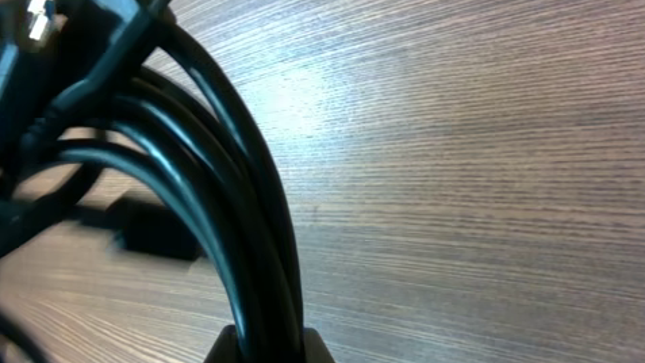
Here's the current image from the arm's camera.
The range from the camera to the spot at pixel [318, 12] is 28 centimeters.
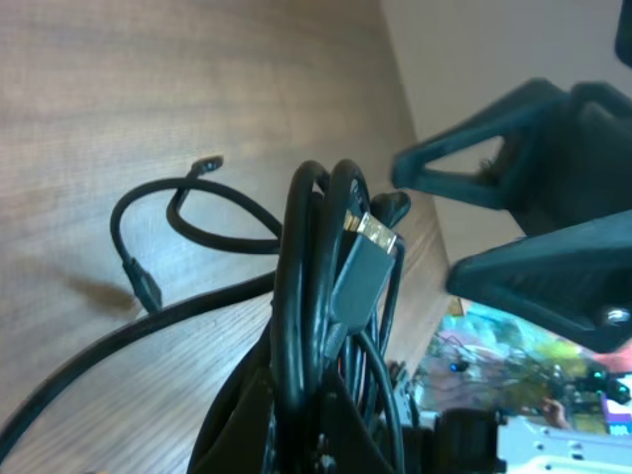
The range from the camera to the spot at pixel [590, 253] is 14 centimeters.
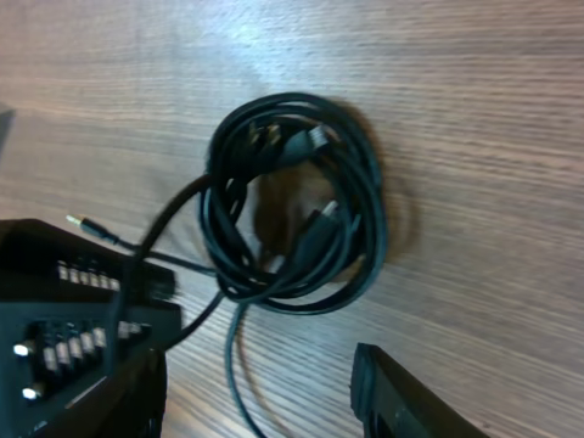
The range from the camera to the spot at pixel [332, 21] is 21 centimeters.
